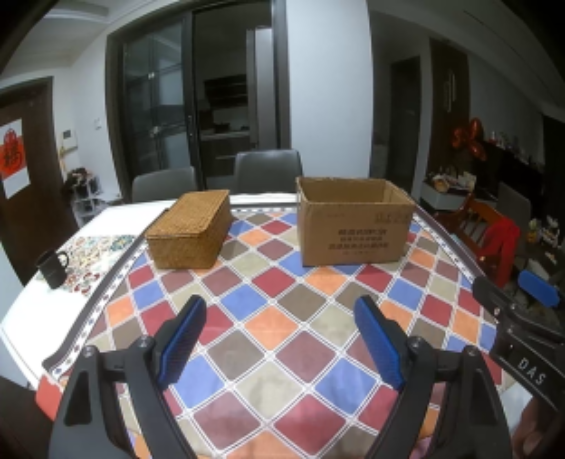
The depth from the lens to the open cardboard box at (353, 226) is 39.8 cm.
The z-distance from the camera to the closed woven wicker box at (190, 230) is 42.6 cm.
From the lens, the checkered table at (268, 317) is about 35.0 cm away.
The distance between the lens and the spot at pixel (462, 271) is 40.2 cm.
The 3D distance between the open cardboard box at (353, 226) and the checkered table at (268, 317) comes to 22.9 cm.
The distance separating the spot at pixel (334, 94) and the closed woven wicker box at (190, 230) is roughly 136.8 cm.
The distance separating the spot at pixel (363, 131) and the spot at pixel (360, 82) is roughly 37.3 cm.
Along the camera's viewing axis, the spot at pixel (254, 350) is 29.8 cm out.
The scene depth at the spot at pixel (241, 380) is 25.3 cm.
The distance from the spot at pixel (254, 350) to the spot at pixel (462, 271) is 52.1 cm.
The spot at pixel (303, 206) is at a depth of 38.4 cm.
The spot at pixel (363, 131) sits 134.1 cm from the camera.
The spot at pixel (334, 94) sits 120.8 cm from the camera.
